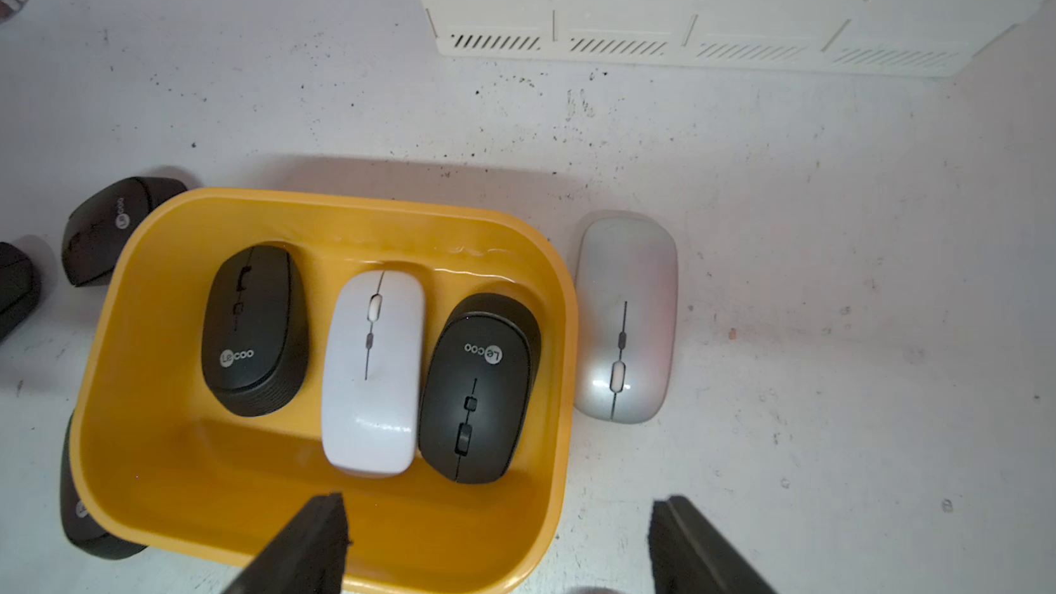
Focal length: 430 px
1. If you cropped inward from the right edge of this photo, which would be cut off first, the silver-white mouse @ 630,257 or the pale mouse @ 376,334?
The silver-white mouse.
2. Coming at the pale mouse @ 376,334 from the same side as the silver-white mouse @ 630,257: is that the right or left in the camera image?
Right.
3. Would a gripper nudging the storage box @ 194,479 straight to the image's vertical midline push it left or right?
Right.
